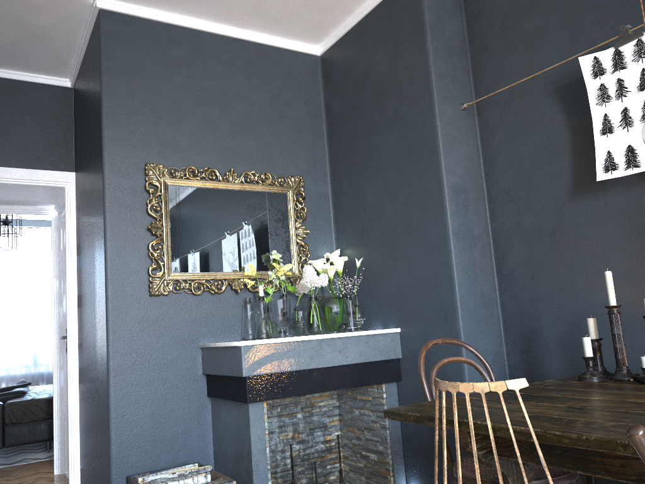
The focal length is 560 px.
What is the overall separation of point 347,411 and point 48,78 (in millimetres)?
3209

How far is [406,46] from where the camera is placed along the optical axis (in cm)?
320

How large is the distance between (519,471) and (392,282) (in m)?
1.61

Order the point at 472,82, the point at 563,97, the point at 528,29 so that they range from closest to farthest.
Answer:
the point at 563,97 → the point at 528,29 → the point at 472,82

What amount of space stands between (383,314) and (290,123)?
1.45m

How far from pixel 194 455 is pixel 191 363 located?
503 millimetres

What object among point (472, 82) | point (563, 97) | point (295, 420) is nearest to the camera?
point (563, 97)

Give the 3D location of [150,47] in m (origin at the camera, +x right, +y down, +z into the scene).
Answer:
(-1.04, -1.23, 3.38)

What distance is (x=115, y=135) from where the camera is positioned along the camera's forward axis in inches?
126

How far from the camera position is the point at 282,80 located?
3.83 m

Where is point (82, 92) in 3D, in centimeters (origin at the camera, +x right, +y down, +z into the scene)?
(-163, -107, 379)

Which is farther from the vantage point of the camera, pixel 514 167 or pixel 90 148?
pixel 90 148

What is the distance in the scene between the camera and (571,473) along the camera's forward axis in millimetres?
1891

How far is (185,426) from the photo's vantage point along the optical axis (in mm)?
3128

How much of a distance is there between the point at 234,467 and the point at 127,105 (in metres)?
2.11

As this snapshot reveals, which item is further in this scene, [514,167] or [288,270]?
[288,270]

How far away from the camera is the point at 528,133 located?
2843 millimetres

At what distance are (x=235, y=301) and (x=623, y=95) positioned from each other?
229 centimetres

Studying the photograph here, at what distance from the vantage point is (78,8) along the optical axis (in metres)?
3.33

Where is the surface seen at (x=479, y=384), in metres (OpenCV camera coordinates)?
(0.36, 0.31, 1.29)

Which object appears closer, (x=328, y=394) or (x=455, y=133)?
(x=455, y=133)

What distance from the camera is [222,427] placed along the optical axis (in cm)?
307

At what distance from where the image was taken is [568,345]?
2.64 meters
